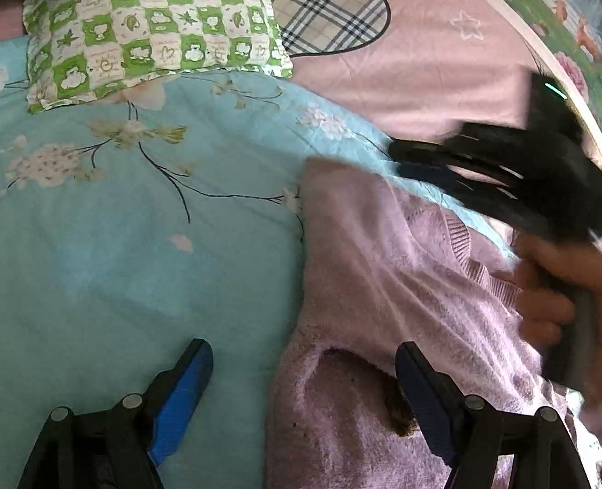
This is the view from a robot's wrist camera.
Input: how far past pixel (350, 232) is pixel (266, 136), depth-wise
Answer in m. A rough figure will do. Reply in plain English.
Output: Taking pixel (350, 232) as the reference, pixel (266, 136) is farther away by 0.08 m.
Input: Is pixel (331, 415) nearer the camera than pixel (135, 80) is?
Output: yes
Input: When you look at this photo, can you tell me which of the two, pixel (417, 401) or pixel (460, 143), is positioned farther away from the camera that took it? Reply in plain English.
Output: When pixel (417, 401) and pixel (460, 143) are compared by camera distance, the farther is pixel (460, 143).
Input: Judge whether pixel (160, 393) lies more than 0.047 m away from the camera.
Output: yes
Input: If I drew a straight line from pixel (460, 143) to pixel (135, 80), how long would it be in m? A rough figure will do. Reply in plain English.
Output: The vector from pixel (460, 143) to pixel (135, 80) has a length of 0.29 m.
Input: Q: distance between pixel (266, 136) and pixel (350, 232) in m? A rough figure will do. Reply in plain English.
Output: The direct distance between pixel (266, 136) and pixel (350, 232) works out to 0.14 m.
